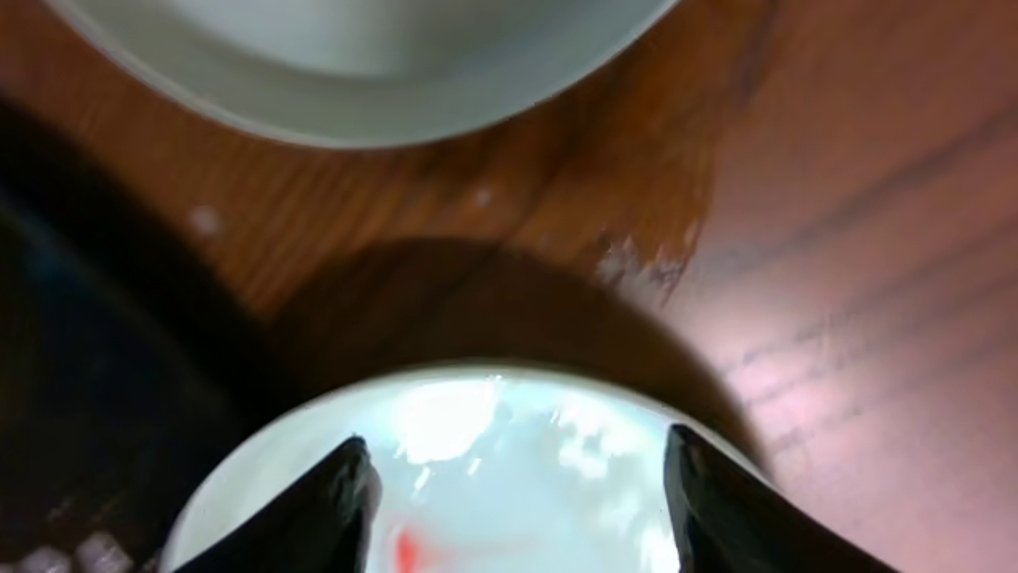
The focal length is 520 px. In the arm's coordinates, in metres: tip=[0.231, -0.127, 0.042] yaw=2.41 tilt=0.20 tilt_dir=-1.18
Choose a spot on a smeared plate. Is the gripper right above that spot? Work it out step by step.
Smeared plate: pixel (509, 454)
Going straight down, the gripper lands at: (540, 343)
Error right in the image ≈ -0.007 m
Error up in the image ≈ -0.030 m
Image right, in the arm's axes = (cos(yaw), sin(yaw)) = (cos(2.41), sin(2.41)) = (-0.744, 0.668)
Image up, in the arm's axes = (-sin(yaw), cos(yaw)) = (-0.668, -0.744)
Move = error right × image right + error up × image up = -0.007 × (-0.744, 0.668) + (-0.030) × (-0.668, -0.744) = (0.025, 0.018) m
New position = tip + move = (0.231, -0.127) + (0.025, 0.018) = (0.256, -0.109) m
Length of the move = √(0.025² + 0.018²) = 0.031 m
Lined up (within 0.02 m)? 0.031 ≥ 0.02, so no
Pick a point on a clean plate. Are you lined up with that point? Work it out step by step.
Clean plate: pixel (366, 46)
Going straight down, the gripper lands at: (540, 343)
Error right in the image ≈ -0.044 m
Error up in the image ≈ 0.076 m
Image right, in the arm's axes = (cos(yaw), sin(yaw)) = (cos(2.41), sin(2.41)) = (-0.744, 0.668)
Image up, in the arm's axes = (-sin(yaw), cos(yaw)) = (-0.668, -0.744)
Move = error right × image right + error up × image up = -0.044 × (-0.744, 0.668) + 0.076 × (-0.668, -0.744) = (-0.018, -0.086) m
New position = tip + move = (0.231, -0.127) + (-0.018, -0.086) = (0.213, -0.213) m
Length of the move = √((-0.018)² + (-0.086)²) = 0.088 m
Lined up (within 0.02 m)? 0.088 ≥ 0.02, so no
